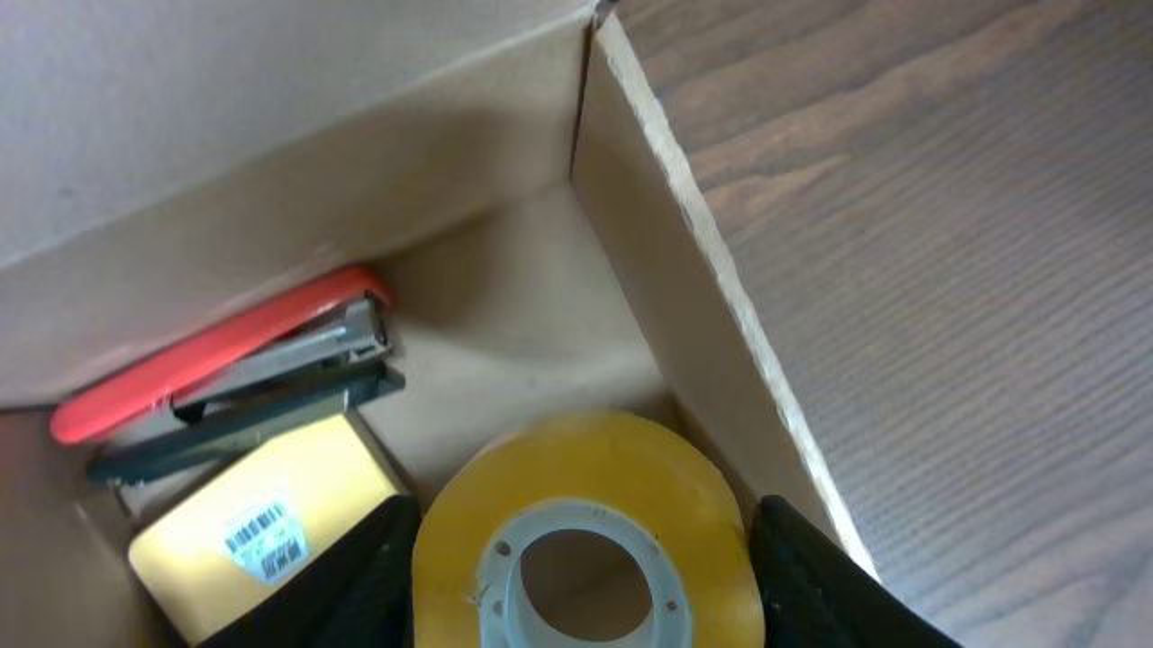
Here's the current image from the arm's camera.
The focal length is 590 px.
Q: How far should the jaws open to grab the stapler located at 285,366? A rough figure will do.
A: 4 cm
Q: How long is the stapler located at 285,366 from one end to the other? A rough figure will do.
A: 9 cm
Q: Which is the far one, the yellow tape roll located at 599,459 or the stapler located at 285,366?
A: the stapler
